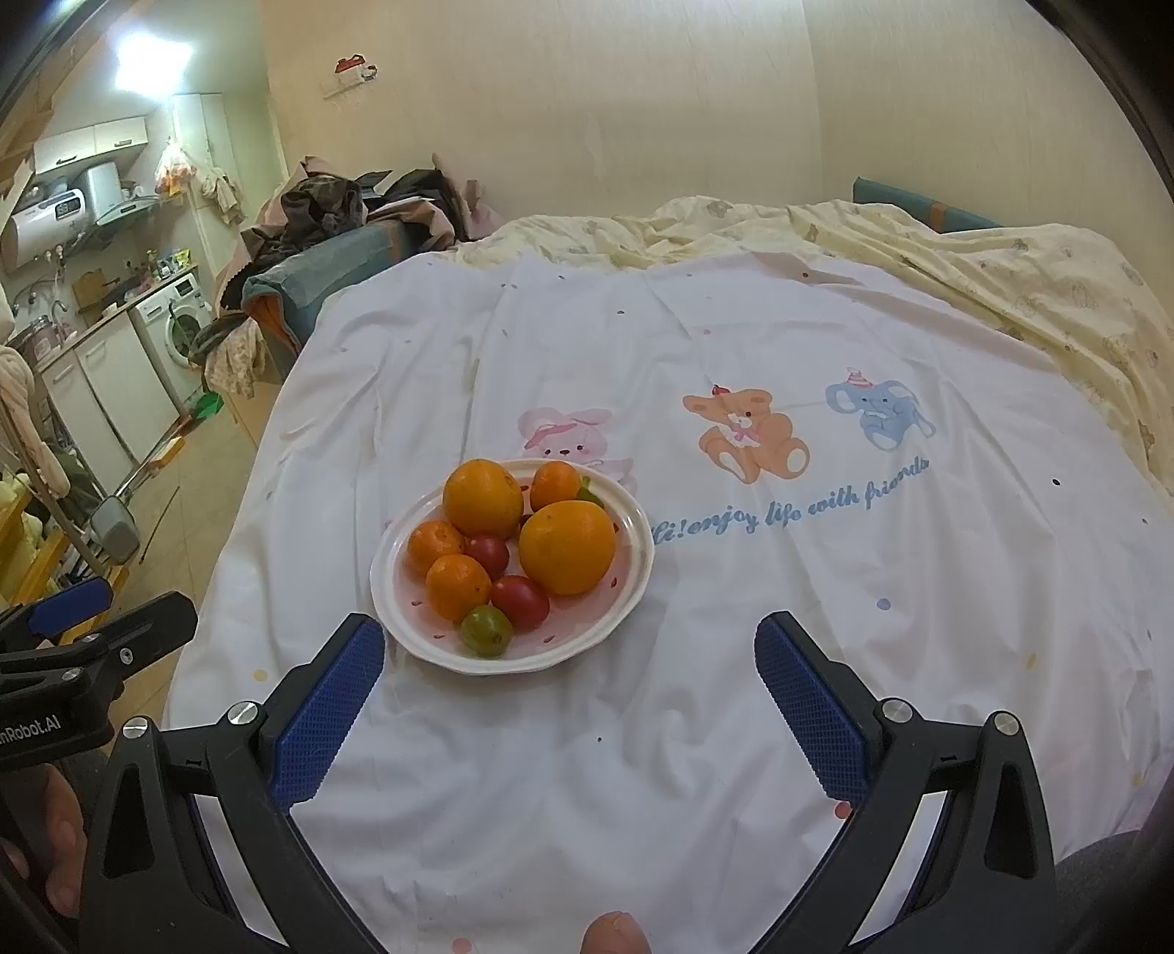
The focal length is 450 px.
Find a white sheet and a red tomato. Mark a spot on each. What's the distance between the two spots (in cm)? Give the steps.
White sheet: at (642, 776), depth ≈ 19.4 cm
Red tomato: at (519, 597), depth ≈ 27.2 cm
Offset in the image plane ≈ 10.4 cm
Depth offset = 27.2 - 19.4 = 7.8 cm
Straight-line distance = √(offset in the image plane² + depth offset²) = √(10.4² + 7.8²) = 13.0 cm
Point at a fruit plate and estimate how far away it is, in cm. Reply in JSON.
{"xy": [577, 624], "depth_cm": 27.4}
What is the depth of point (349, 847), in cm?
16.0
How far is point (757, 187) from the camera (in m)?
1.309
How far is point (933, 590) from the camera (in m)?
0.227
